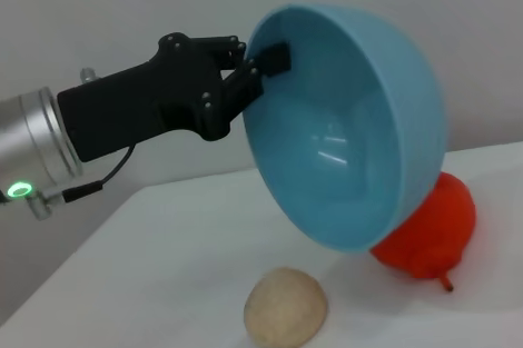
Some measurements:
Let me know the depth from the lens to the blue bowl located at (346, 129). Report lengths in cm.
It's 47.1cm away.

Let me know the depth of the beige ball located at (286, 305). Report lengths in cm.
It's 47.5cm away.

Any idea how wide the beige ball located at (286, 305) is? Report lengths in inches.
Best guess: 2.4in.

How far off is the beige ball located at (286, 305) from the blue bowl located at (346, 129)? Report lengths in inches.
Looks like 5.2in.

